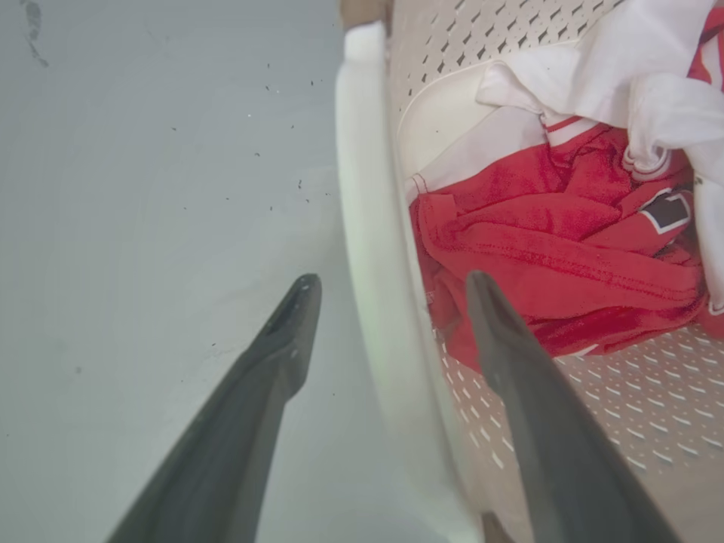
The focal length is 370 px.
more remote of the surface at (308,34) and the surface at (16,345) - The surface at (16,345).
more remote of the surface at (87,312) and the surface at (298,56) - The surface at (87,312).
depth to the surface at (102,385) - 28.5 cm.
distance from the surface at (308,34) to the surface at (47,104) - 18.4 cm.
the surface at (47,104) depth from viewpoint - 26.0 cm.
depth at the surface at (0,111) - 26.3 cm.
